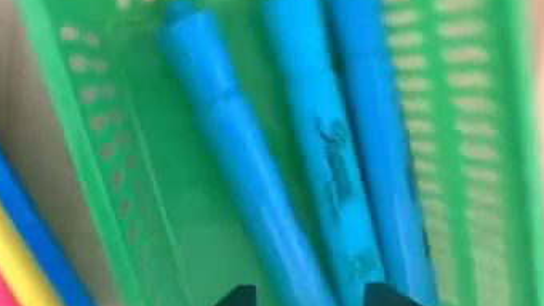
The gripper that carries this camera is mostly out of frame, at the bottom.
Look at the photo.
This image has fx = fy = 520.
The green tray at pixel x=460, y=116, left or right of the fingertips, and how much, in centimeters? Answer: 4.6 cm to the right
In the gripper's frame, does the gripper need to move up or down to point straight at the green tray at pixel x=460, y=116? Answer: up
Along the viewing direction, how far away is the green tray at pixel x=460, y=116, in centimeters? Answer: 15.2 cm
